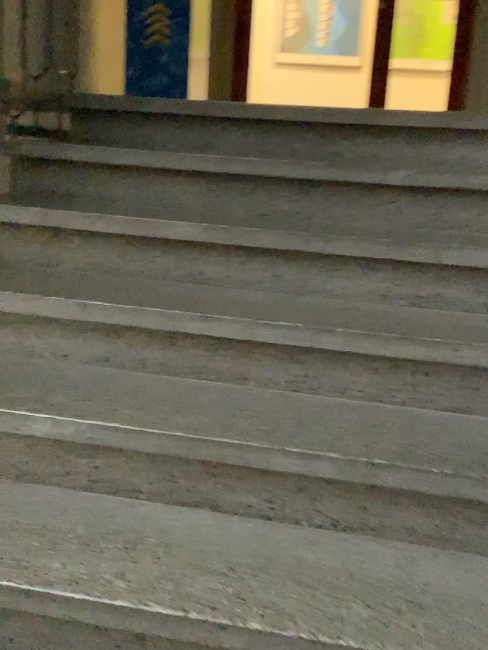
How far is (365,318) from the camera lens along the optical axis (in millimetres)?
1779

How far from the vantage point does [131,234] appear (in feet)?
7.04

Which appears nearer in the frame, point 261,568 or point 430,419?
point 261,568

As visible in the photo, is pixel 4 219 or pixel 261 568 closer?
pixel 261 568

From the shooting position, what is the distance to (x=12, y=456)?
5.26ft

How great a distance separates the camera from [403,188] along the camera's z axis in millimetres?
2179

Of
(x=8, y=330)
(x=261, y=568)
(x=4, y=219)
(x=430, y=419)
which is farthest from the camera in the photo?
(x=4, y=219)

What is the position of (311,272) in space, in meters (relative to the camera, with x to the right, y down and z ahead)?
(0.16, -0.13, 1.96)

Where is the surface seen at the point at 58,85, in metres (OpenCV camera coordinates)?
(-0.86, -1.11, 3.81)

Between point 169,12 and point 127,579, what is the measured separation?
3.65 m

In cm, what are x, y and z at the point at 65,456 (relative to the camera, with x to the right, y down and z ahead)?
(-34, 25, 157)

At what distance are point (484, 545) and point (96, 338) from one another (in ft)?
3.14

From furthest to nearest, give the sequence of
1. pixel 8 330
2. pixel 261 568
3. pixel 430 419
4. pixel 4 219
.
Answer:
pixel 4 219 → pixel 8 330 → pixel 430 419 → pixel 261 568

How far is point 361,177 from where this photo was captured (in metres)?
2.20

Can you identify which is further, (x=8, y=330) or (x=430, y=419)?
(x=8, y=330)

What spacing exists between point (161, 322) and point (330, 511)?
58cm

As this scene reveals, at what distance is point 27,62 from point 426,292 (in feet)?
7.36

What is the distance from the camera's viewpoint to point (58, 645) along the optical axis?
1.29m

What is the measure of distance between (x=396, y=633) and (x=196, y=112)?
76.8 inches

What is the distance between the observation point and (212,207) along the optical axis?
2.21m

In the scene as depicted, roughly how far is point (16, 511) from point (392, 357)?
795mm

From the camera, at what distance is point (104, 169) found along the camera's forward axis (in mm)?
2436

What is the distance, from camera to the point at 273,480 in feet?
4.83
